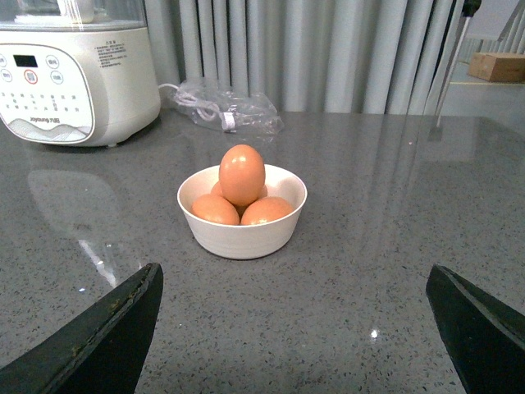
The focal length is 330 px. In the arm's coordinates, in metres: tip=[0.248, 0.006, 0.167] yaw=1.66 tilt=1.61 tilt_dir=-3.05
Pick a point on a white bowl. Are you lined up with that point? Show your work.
White bowl: at (242, 238)
Spot straight below the gripper: below the picture
Gap right in the picture ≈ -0.028 m
Gap up in the picture ≈ 0.146 m
Picture right, in the arm's axes = (cos(yaw), sin(yaw)) = (cos(1.66), sin(1.66)) = (-0.089, 0.996)
Picture up, in the arm's axes = (-sin(yaw), cos(yaw)) = (-0.996, -0.089)
Move = gap right · picture right + gap up · picture up = -0.028 · (-0.089, 0.996) + 0.146 · (-0.996, -0.089) = (-0.143, -0.041) m
Goal = tip + move = (0.248, 0.006) + (-0.143, -0.041) = (0.105, -0.035) m
Length of the move = √((-0.143)² + (-0.041)²) = 0.149 m
Lined up (within 0.02 m)? 0.149 ≥ 0.02, so no
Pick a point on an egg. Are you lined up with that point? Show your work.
Egg: at (242, 174)
Spot straight below the gripper: below the picture
Gap right in the picture ≈ -0.028 m
Gap up in the picture ≈ 0.184 m
Picture right, in the arm's axes = (cos(yaw), sin(yaw)) = (cos(1.66), sin(1.66)) = (-0.089, 0.996)
Picture up, in the arm's axes = (-sin(yaw), cos(yaw)) = (-0.996, -0.089)
Move = gap right · picture right + gap up · picture up = -0.028 · (-0.089, 0.996) + 0.184 · (-0.996, -0.089) = (-0.181, -0.044) m
Goal = tip + move = (0.248, 0.006) + (-0.181, -0.044) = (0.067, -0.038) m
Length of the move = √((-0.181)² + (-0.044)²) = 0.186 m
Lined up (within 0.02 m)? 0.186 ≥ 0.02, so no
